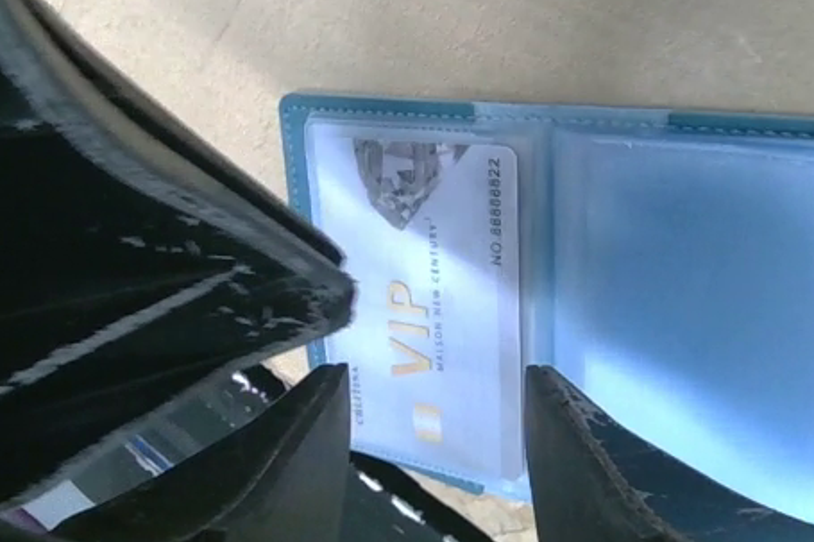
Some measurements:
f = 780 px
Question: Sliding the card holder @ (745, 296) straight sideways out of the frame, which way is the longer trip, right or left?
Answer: left

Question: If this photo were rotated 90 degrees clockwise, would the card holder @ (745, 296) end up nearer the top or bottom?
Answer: bottom

